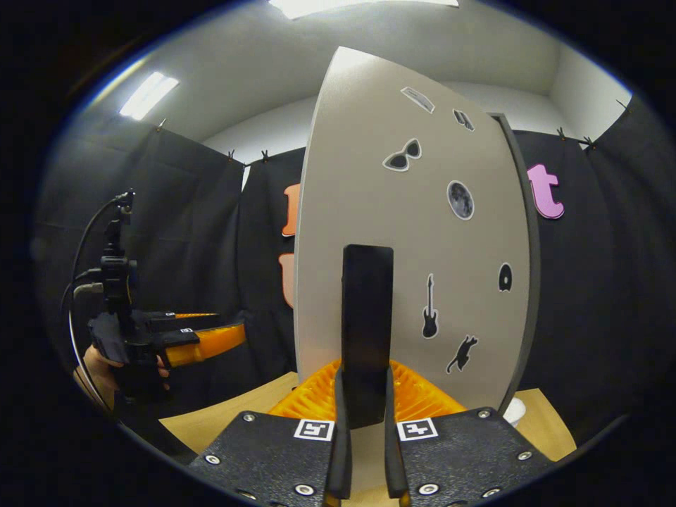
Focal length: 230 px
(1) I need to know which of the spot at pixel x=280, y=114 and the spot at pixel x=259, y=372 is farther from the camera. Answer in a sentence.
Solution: The more distant is the spot at pixel x=280, y=114.
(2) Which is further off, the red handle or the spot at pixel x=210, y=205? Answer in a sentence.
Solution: I'd need a view that shows the red handle, and this one doesn't.
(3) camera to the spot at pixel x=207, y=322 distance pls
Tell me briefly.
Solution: 75.4 cm or so.
